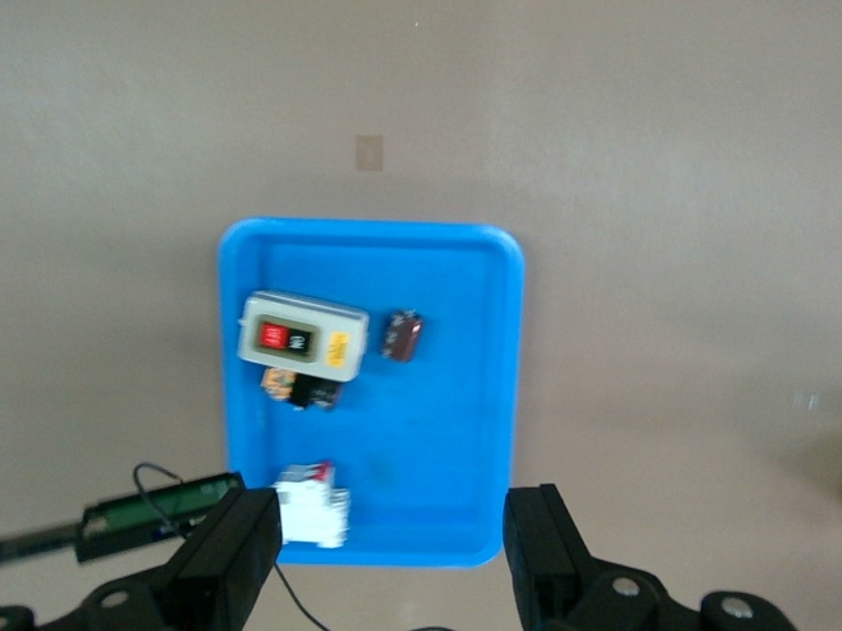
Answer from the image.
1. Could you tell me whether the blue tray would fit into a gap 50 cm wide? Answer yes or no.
yes
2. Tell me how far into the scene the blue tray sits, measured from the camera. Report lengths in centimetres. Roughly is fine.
49 cm
